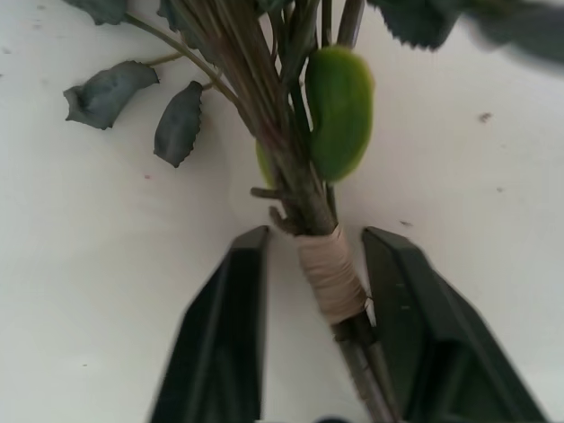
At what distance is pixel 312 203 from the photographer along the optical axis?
91 millimetres

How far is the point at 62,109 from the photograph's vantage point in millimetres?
110

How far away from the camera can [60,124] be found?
11.0 cm

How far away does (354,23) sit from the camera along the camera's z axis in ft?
0.281

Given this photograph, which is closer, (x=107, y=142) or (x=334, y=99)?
(x=334, y=99)

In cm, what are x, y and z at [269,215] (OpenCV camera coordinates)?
(-0.3, 0.1, 10.2)

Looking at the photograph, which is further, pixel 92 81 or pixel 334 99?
pixel 92 81

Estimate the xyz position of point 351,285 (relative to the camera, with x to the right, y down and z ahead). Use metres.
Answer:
(0.019, 0.021, 0.100)

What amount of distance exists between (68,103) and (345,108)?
0.087m

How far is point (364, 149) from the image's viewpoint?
0.272 feet

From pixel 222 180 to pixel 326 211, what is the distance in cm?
3.5

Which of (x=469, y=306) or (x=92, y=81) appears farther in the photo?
(x=92, y=81)

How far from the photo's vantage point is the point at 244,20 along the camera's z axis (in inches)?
3.01

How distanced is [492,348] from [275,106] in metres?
0.068

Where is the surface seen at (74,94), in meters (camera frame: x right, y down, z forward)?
(-0.064, -0.036, 0.109)

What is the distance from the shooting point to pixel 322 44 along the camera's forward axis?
0.088 metres

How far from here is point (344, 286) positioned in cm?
9.9

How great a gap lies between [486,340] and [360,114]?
0.053m

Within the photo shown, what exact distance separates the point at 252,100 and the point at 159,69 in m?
0.044

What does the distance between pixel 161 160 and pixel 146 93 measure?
21 mm

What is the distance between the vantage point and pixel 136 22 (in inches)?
4.24
